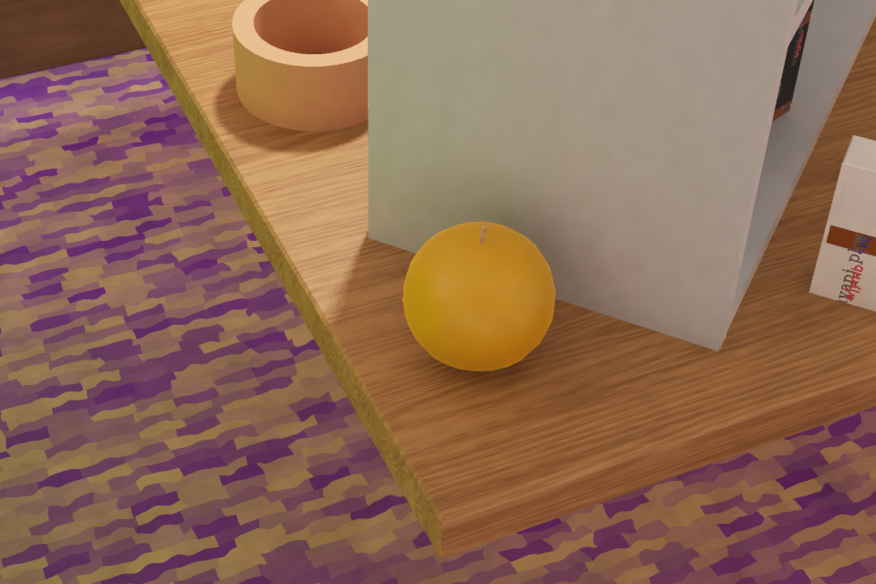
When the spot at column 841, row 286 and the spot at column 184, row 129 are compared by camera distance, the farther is the spot at column 184, row 129.
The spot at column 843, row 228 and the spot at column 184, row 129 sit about 1476 millimetres from each other.
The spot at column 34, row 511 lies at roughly 1635 millimetres from the camera.
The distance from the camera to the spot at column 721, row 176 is 743 millimetres.
